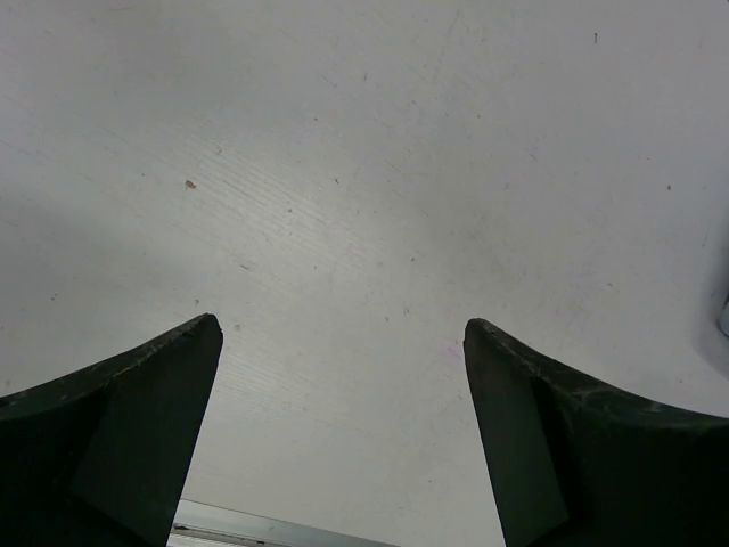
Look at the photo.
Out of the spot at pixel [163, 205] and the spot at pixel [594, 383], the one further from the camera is the spot at pixel [163, 205].
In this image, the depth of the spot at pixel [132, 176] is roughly 28.2 centimetres.
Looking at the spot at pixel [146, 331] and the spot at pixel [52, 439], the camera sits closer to the spot at pixel [52, 439].
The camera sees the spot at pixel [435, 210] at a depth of 38.4 centimetres.
